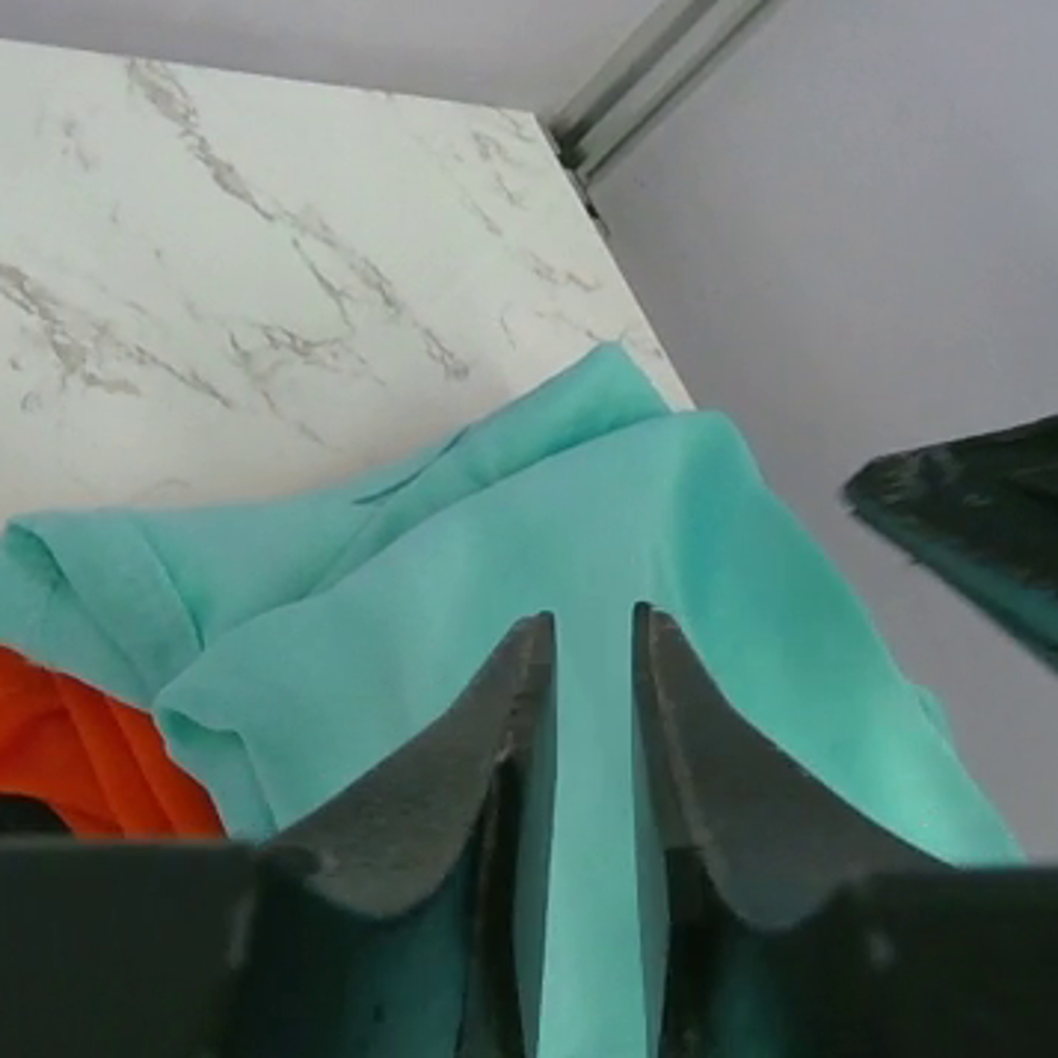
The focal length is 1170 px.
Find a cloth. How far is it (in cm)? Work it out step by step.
Location: (4, 724)
Edges: (33, 796), (86, 686)
Size in pixels = √((86 − 33)² + (796 − 686)²) = 122 px
True size ≈ 2.2 cm
Depth = focal length × true size / size in pixels = 1170 × 2.2 / 122 = 21.1 cm
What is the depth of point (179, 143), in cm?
37.6
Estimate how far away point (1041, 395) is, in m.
0.474
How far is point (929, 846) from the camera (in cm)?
29.9
